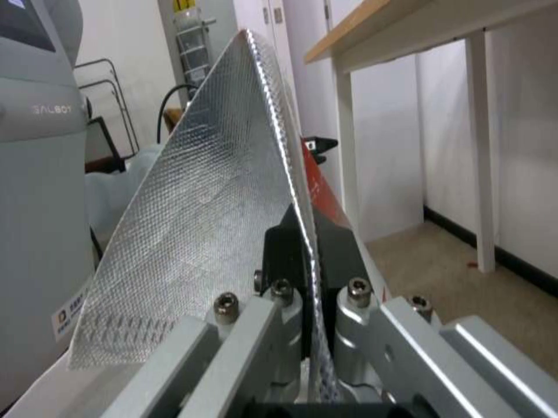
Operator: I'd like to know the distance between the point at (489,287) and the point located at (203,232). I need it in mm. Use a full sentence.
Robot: The 3D distance between the point at (489,287) and the point located at (203,232) comes to 1125 mm.
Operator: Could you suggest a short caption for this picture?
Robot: Gripper holding a shiny textured sheet
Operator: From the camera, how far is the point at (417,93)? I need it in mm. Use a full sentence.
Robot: Looking through the camera, the point at (417,93) is about 1311 mm away.
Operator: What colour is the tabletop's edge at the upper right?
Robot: Light wood brown
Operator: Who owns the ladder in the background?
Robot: I can't tell from the photo who owns it.
